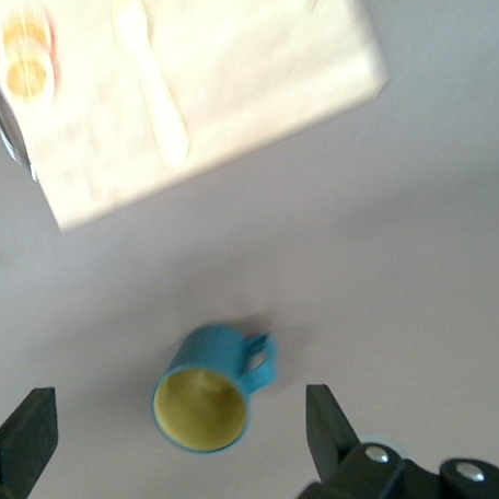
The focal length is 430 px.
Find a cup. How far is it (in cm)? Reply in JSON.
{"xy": [202, 392], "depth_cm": 40.6}
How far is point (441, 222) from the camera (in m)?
0.375
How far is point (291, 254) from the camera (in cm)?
40.2
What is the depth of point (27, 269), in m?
0.446
